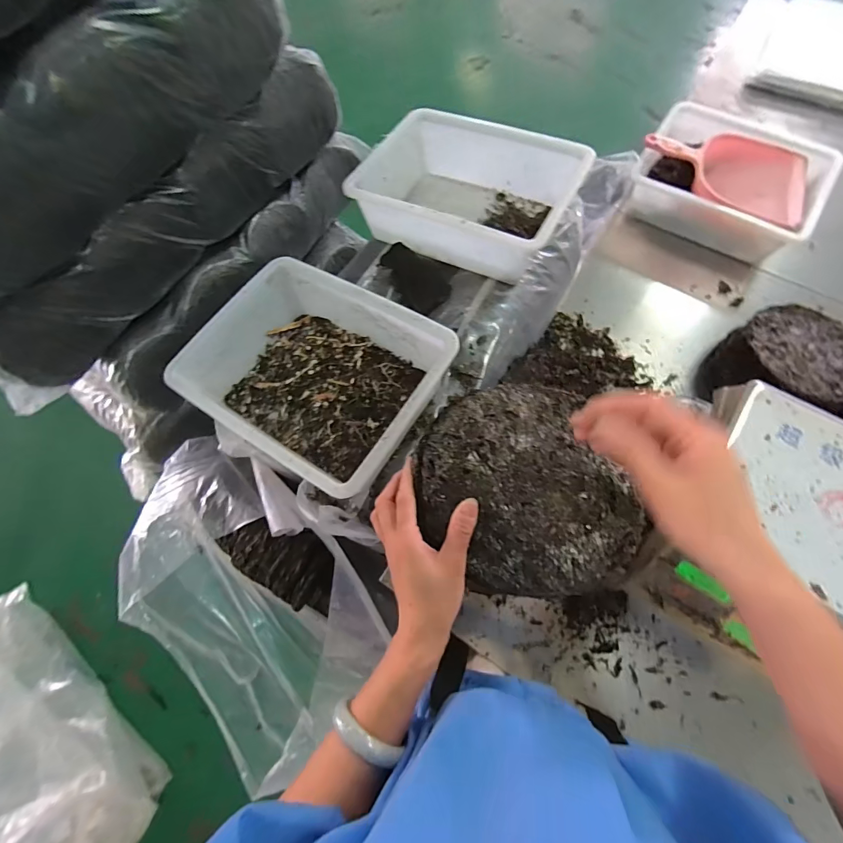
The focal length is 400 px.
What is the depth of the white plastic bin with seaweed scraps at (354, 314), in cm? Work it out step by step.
Endpoints: (224, 306), (408, 432)
Actual size ~ 33.7 cm
Apparent size = sqrt((408 - 224)**2 + (432 - 306)**2) = 223 px
Depth = focal length * actual size / apparent size = 400 * 33.7 / 223 = 60.4 cm
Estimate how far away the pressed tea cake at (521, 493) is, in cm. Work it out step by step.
Endpoints: (417, 521), (652, 522)
Actual size ~ 20.9 cm
Apparent size = sqrt((652 - 417)**2 + (522 - 521)**2) = 235 px
Depth = focal length * actual size / apparent size = 400 * 20.9 / 235 = 35.6 cm
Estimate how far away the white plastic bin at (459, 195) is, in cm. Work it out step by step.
Endpoints: (366, 156), (560, 221)
Actual size ~ 36.8 cm
Apparent size = sqrt((560 - 366)**2 + (221 - 156)**2) = 205 px
Depth = focal length * actual size / apparent size = 400 * 36.8 / 205 = 71.8 cm
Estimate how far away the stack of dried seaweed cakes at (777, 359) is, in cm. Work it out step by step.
Endpoints: (694, 377), (842, 377)
Actual size ~ 24.8 cm
Apparent size = 842 - 694 = 148 px
Depth = focal length * actual size / apparent size = 400 * 24.8 / 148 = 67.0 cm
